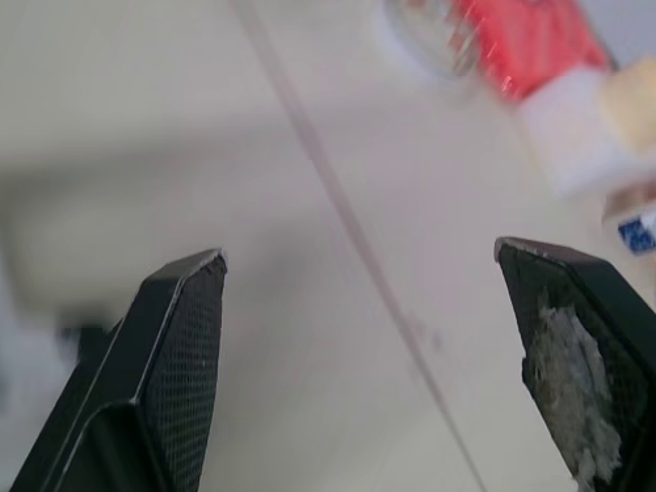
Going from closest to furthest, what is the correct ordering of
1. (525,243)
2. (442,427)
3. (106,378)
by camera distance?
(106,378), (525,243), (442,427)

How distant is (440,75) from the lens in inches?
14.25

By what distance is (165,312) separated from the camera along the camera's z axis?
0.072m

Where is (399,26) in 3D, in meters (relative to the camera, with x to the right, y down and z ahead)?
(0.049, -0.149, 0.345)

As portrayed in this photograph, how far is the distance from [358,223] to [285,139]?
5.8cm

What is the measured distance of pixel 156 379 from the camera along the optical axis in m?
0.065

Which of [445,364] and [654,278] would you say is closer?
[445,364]

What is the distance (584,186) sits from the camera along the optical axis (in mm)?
370

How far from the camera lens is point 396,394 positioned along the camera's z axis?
24.5 centimetres

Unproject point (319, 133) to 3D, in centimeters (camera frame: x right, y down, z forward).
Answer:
(-0.5, -6.1, 27.8)

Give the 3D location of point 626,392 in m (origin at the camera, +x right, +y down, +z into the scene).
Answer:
(0.037, 0.018, 0.065)

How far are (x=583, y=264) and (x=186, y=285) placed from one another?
0.198 ft

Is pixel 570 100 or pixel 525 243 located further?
pixel 570 100

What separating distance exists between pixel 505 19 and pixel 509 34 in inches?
0.50

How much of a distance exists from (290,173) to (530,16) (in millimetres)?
302

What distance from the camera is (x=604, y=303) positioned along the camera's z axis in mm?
70

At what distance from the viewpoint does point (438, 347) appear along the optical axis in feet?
0.892

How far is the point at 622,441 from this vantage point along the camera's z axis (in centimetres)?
6.6

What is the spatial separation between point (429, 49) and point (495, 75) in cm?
7.5

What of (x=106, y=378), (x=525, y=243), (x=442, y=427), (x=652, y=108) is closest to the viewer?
(x=106, y=378)

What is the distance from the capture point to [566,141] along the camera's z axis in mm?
361

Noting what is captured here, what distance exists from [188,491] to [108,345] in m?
0.024

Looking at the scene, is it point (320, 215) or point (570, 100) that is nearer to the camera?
point (320, 215)
